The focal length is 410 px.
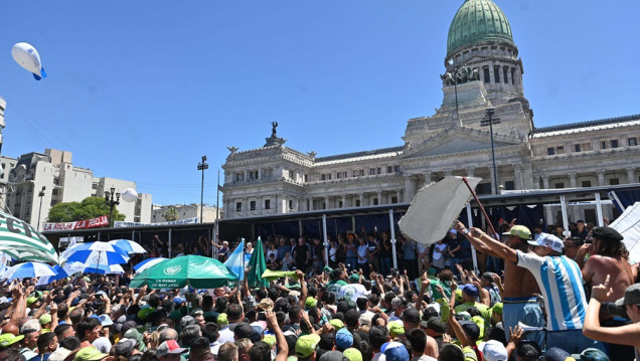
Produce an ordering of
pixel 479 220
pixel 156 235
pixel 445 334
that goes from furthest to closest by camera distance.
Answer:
pixel 156 235
pixel 479 220
pixel 445 334

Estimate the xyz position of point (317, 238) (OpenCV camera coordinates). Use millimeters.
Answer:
(-122, 2837, 20109)

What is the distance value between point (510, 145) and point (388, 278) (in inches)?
1531

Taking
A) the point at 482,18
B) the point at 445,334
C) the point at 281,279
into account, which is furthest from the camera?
the point at 482,18

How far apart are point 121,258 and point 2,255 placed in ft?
10.9

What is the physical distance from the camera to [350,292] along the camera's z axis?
8.12 meters

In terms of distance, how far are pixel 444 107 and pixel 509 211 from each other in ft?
147

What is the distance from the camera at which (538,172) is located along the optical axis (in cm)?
4772

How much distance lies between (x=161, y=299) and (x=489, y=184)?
150 feet

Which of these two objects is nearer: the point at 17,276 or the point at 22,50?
the point at 17,276

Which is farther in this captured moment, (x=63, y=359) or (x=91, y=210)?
(x=91, y=210)

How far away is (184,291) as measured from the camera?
463 inches

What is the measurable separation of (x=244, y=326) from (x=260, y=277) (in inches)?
234

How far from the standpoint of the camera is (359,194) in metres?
59.2

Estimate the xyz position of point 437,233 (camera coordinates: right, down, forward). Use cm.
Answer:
(162, 74, 572)

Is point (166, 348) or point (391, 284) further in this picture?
point (391, 284)

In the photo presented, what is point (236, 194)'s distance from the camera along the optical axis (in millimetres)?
62594

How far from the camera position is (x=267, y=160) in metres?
60.8

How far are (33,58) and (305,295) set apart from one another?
13.6 m

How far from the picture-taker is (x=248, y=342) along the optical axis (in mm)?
4273

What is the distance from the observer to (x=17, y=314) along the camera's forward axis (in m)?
7.20

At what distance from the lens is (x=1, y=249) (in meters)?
6.81

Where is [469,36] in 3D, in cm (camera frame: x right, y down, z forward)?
(2499, -2407, 6919)
